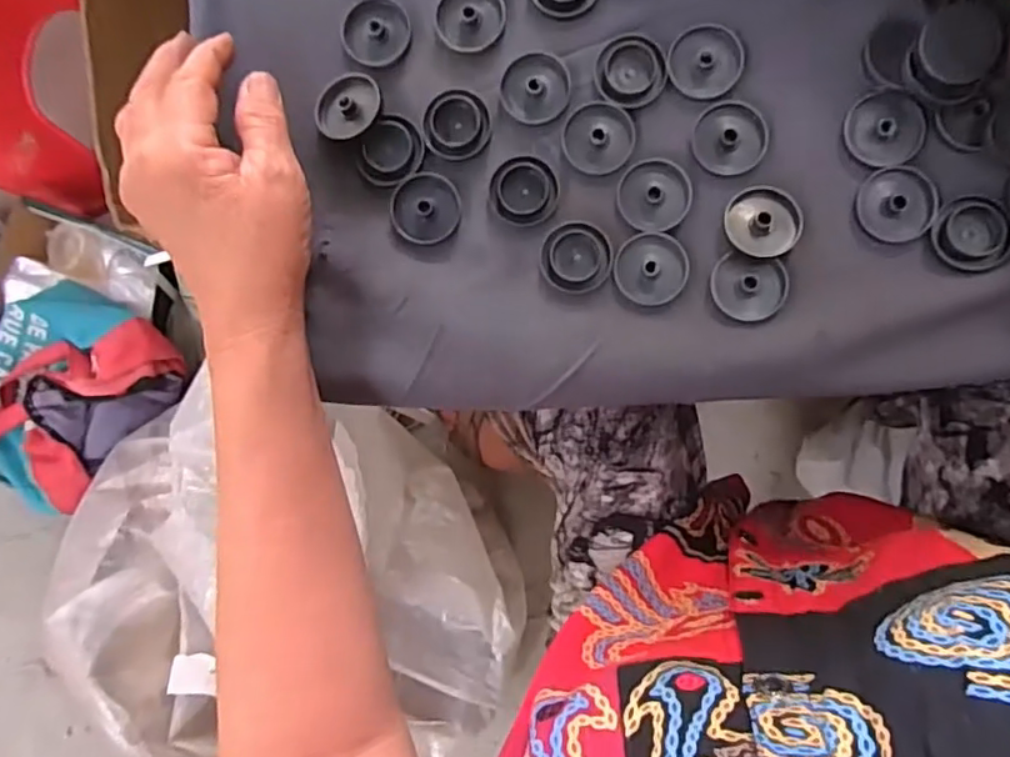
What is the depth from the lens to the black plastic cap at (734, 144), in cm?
32.8
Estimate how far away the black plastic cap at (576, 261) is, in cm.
33.6
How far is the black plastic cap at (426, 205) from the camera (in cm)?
34.4
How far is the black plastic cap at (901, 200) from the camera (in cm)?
32.0
